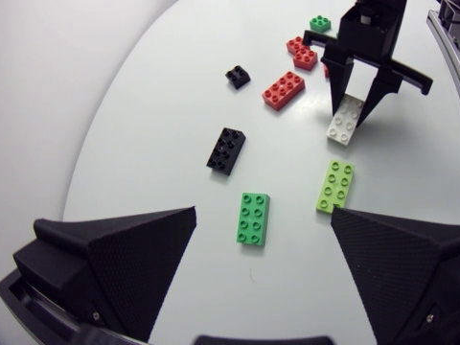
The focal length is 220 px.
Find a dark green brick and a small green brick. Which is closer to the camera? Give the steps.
Dark green brick: pixel (253, 217), depth ≈ 25.4 cm
Small green brick: pixel (321, 24), depth ≈ 35.7 cm
Depths: 25.4 < 35.7
Closer to the camera: dark green brick
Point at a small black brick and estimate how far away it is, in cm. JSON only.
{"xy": [238, 76], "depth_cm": 35.1}
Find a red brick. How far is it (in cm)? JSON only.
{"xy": [283, 88], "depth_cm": 31.1}
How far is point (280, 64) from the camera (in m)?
0.362
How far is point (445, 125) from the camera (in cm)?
24.2
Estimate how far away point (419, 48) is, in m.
0.303
